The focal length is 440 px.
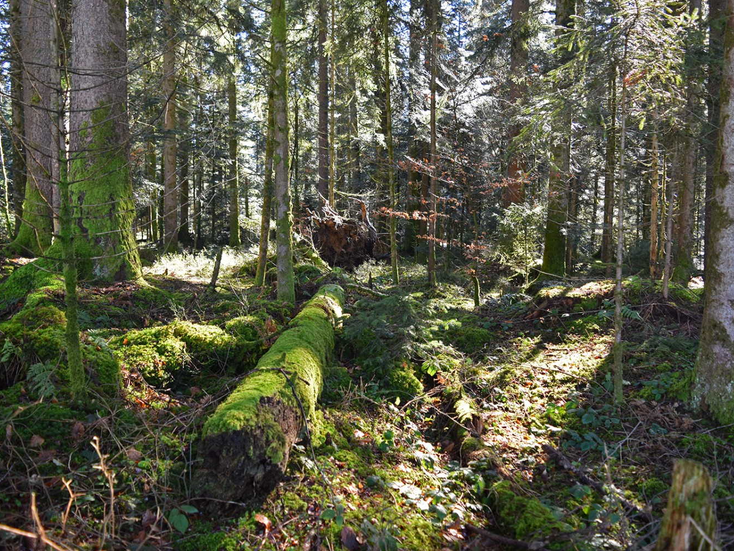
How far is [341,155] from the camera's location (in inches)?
1107

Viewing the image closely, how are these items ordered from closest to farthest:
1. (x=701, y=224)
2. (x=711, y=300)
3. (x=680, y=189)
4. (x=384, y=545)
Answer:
(x=384, y=545)
(x=711, y=300)
(x=680, y=189)
(x=701, y=224)

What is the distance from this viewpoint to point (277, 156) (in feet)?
24.2

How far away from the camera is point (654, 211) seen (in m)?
12.7

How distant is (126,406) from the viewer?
3721 millimetres

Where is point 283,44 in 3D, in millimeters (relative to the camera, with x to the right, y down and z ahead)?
(-1378, -3793, 7225)

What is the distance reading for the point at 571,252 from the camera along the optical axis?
54.3ft

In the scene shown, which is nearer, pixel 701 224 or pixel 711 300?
pixel 711 300

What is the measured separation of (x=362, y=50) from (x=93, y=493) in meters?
12.2

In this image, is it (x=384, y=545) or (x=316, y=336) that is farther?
(x=316, y=336)

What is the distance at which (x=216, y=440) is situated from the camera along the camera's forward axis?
10.0ft

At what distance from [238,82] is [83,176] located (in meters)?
11.6

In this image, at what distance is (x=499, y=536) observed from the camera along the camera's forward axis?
3.33 meters

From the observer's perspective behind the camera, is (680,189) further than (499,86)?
No

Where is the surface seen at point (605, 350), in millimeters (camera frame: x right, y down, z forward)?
(3598, 1135, 6758)

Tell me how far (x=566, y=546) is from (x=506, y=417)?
2.31 meters

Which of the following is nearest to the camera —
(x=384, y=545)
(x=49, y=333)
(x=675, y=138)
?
(x=384, y=545)

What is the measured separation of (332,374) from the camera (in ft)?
18.4

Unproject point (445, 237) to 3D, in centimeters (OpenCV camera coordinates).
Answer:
(393, -189, 2223)

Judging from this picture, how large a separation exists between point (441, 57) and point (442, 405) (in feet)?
35.7

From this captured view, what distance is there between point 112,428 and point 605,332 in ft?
23.6

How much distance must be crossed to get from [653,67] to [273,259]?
7952 mm

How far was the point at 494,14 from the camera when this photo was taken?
1810 centimetres
